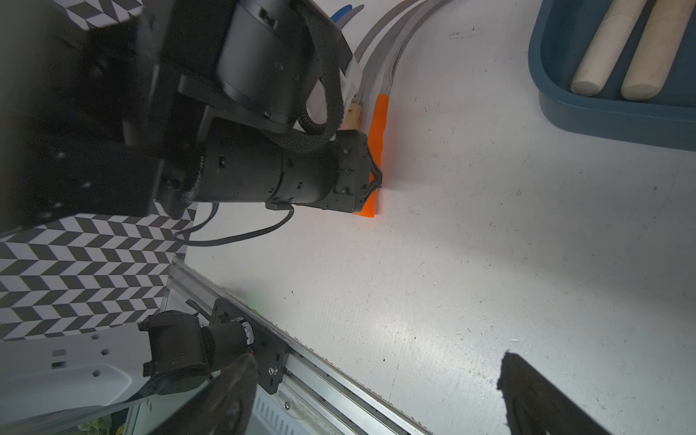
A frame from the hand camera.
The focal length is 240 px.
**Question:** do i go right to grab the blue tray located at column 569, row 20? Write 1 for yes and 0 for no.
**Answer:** 1

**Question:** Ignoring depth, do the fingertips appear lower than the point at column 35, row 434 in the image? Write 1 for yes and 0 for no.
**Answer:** 0

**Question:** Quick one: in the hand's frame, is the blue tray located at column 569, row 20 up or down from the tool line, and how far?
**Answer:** 14.4 cm up

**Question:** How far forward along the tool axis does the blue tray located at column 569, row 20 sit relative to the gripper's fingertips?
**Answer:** 22.3 cm

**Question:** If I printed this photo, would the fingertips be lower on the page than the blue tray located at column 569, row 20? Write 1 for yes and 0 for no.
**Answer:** 1

